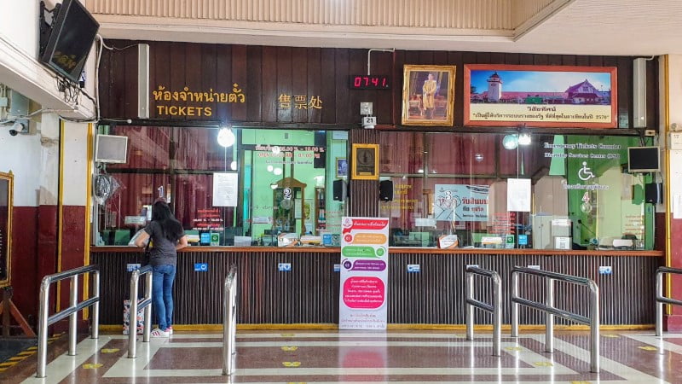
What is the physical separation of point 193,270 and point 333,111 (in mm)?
2643

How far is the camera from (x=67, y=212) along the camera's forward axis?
7055 millimetres

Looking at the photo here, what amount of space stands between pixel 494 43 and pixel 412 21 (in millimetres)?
1057

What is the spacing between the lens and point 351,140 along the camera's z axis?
7.50 m

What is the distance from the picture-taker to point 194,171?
7.51m

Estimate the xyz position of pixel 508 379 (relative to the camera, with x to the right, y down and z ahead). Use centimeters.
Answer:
(147, 164, 517)

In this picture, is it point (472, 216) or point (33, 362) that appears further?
point (472, 216)

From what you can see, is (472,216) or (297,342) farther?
(472,216)

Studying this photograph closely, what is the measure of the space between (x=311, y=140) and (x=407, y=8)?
201 centimetres

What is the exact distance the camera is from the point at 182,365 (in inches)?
218

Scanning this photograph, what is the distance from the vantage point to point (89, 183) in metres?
7.11

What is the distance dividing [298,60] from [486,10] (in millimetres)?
2367

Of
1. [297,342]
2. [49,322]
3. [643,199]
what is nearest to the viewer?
[49,322]

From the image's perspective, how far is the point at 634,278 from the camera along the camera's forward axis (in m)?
7.60

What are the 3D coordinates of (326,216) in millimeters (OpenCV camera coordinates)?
(-194, 317, 7676)

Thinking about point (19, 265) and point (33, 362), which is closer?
point (33, 362)

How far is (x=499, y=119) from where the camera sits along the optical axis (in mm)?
7609

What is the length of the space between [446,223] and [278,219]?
2212 millimetres

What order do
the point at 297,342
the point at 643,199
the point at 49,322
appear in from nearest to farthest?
the point at 49,322, the point at 297,342, the point at 643,199

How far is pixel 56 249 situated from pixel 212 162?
212 centimetres

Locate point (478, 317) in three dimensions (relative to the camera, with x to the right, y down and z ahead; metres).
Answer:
(1.75, 1.60, 7.51)

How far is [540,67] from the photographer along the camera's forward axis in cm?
761

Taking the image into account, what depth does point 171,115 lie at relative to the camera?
732 cm
